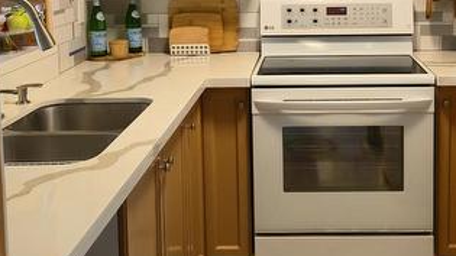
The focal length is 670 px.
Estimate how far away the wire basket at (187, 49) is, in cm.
334.0
